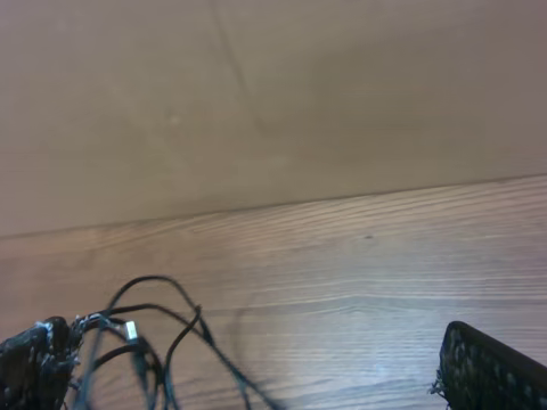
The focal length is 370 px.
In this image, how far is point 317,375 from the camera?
18.45 inches

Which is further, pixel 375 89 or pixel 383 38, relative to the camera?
pixel 375 89

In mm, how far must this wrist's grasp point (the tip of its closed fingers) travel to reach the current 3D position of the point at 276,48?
316

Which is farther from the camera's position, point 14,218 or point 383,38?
point 14,218

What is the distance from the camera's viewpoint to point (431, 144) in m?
0.466

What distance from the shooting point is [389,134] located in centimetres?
45.5

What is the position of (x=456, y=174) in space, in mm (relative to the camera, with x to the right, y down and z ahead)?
(256, -42, 522)

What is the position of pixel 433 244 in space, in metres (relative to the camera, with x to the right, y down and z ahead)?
(0.217, 0.053, 0.507)

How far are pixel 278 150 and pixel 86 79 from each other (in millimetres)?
239

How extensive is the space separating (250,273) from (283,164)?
0.572 ft

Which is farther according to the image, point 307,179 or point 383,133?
point 307,179

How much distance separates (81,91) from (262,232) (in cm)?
32.0

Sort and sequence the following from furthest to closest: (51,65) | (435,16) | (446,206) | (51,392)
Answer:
(446,206), (51,65), (435,16), (51,392)

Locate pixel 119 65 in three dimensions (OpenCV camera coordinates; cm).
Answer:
(-15.8, -14.3, 37.1)

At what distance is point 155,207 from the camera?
0.625 metres

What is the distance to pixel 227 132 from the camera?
1.502 feet

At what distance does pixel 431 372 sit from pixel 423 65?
344 mm

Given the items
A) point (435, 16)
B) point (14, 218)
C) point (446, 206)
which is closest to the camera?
point (435, 16)

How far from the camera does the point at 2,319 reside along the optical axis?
2.124ft

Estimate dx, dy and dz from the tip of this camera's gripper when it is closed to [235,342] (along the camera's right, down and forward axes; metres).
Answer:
(-0.051, 0.158, 0.422)

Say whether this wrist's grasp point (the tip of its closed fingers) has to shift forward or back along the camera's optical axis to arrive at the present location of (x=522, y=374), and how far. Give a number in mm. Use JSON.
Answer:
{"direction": "back", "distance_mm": 27}

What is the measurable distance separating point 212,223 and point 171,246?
0.080 meters

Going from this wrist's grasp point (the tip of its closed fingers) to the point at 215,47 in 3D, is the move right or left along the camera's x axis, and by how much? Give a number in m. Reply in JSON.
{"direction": "left", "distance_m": 0.052}

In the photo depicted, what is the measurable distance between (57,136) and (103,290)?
0.280m

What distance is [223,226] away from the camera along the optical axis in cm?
61.4

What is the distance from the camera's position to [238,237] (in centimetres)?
59.7

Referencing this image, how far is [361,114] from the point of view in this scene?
42.5 cm
